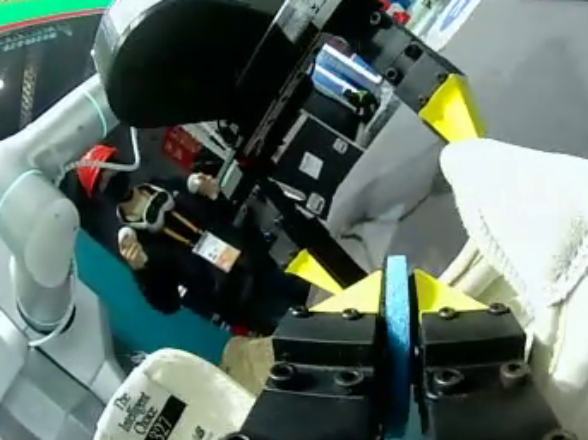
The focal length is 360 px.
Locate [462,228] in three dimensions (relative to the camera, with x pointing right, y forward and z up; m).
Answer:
(0.140, 0.286, -0.011)

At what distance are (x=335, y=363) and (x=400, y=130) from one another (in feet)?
2.126

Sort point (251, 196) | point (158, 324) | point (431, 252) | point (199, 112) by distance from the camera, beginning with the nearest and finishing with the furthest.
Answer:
point (199, 112) → point (251, 196) → point (431, 252) → point (158, 324)

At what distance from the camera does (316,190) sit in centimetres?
234.0

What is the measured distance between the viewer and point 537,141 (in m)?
0.229

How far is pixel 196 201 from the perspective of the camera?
1548 millimetres

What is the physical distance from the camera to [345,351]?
7.5cm

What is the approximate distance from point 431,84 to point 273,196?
4.13 inches

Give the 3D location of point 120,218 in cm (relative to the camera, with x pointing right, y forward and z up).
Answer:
(-76.3, 146.8, -3.0)

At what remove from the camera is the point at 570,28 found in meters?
0.235

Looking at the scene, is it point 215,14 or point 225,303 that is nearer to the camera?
point 215,14

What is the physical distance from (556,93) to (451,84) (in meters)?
0.202

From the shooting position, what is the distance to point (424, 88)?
117mm

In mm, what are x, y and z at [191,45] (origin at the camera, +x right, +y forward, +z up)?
(-45, 131, 66)

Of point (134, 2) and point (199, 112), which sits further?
point (199, 112)

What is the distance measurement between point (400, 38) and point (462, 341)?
11.0 cm

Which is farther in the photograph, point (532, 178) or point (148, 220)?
point (148, 220)

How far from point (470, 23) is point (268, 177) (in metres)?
0.653

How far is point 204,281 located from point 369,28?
4.602ft

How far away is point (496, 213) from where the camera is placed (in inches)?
3.14

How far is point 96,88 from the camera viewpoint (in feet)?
1.712

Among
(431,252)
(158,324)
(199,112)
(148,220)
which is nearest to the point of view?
(199,112)

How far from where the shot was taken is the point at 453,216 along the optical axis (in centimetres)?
30.9
